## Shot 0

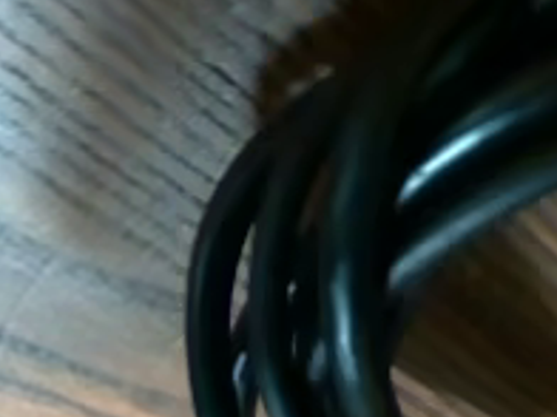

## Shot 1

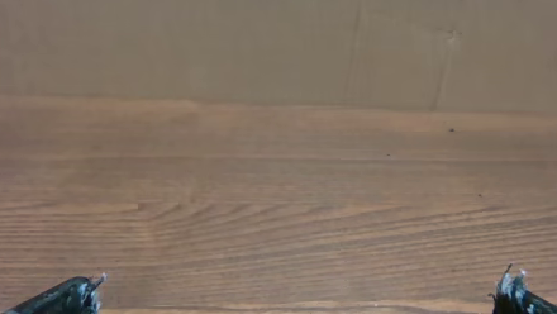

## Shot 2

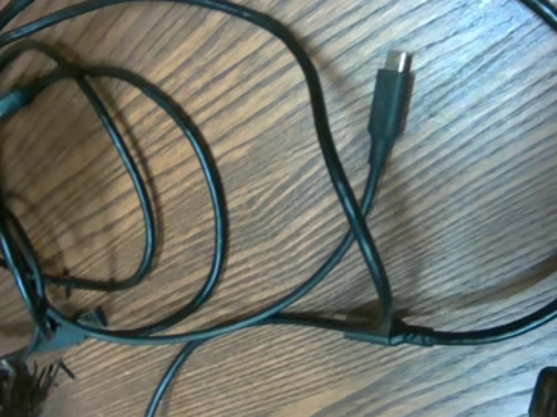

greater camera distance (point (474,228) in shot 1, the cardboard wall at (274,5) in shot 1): the cardboard wall at (274,5) in shot 1
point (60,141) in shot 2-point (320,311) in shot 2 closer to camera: point (320,311) in shot 2
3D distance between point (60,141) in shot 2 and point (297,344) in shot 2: 16 centimeters
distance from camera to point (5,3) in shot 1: 54 centimeters
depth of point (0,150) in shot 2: 28 centimeters
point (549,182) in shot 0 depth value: 8 centimeters
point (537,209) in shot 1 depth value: 42 centimeters
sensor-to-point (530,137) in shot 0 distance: 8 centimeters
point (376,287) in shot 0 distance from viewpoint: 8 centimeters
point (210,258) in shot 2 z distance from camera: 23 centimeters
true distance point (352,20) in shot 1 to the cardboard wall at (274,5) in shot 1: 11 centimeters
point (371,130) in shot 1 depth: 56 centimeters
